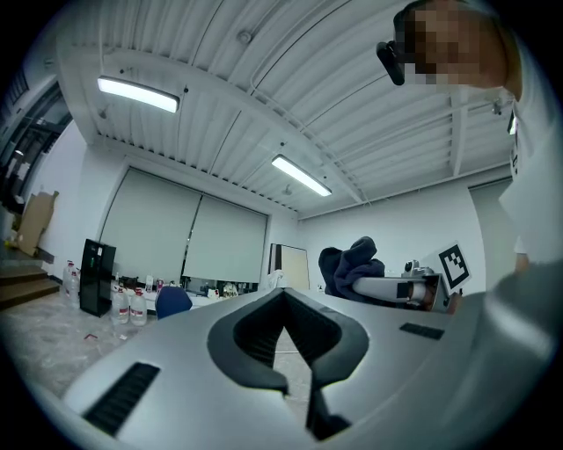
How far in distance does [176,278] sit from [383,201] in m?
4.696

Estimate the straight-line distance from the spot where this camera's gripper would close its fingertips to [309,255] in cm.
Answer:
377.3

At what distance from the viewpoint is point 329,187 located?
2.727m

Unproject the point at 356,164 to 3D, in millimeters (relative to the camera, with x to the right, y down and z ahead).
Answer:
(1231, -1015, 1959)

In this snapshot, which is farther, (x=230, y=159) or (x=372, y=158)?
(x=230, y=159)

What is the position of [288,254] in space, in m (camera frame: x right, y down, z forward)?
(0.139, 0.763, 3.354)

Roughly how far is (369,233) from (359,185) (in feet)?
3.524

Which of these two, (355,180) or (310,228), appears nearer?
(355,180)

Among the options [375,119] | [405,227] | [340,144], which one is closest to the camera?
[375,119]

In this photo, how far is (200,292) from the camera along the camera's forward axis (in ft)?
8.134

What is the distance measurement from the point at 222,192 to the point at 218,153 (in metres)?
0.961

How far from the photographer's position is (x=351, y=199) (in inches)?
114.72

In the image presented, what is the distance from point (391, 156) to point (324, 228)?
92.45 inches

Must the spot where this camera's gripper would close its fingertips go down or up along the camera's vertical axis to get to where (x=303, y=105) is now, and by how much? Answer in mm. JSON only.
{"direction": "up", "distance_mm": 1422}

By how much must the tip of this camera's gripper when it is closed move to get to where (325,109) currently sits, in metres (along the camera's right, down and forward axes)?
(0.474, -1.373, 1.080)

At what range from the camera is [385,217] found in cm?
241.1

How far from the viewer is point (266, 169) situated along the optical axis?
2398mm

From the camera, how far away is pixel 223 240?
114.35 inches

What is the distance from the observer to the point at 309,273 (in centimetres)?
354.4

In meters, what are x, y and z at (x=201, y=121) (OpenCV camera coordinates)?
(-1.150, -1.457, 1.411)

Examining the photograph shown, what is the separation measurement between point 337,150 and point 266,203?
224.1 cm

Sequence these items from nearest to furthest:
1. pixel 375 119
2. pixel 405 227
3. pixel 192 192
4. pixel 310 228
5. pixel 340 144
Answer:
pixel 375 119, pixel 340 144, pixel 405 227, pixel 192 192, pixel 310 228

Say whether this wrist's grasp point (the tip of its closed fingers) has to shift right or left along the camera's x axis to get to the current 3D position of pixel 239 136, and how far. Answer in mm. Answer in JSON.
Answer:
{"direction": "left", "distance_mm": 661}

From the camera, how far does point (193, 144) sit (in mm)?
1808

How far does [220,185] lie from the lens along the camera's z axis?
2.766 metres

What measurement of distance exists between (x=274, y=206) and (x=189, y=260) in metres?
2.465

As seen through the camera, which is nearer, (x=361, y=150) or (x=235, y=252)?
(x=361, y=150)
